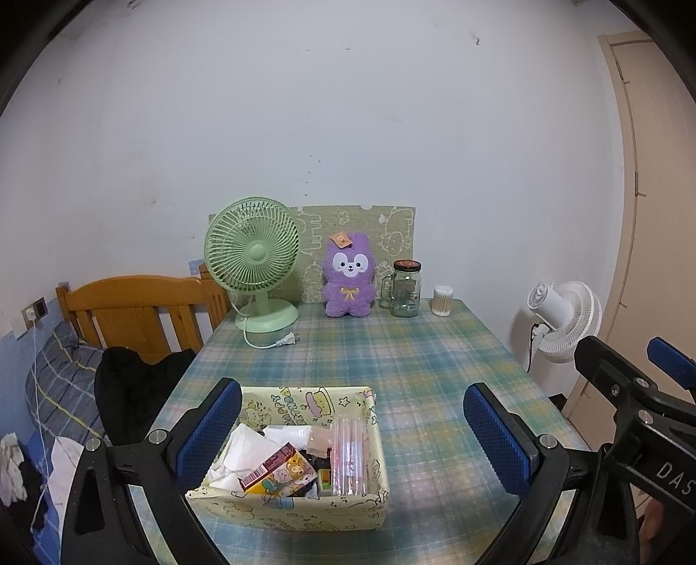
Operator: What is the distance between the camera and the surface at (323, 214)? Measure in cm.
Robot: Roughly 70.0cm.
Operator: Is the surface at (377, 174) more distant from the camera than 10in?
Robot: Yep
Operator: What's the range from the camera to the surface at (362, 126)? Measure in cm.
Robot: Maybe 60.5cm.
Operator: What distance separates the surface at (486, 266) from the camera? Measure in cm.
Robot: Estimated at 78.7cm.
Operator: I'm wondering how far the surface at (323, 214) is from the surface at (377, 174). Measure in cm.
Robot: It comes to 18.6cm.
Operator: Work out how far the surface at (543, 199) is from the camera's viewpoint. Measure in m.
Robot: Roughly 0.698m from the viewpoint.
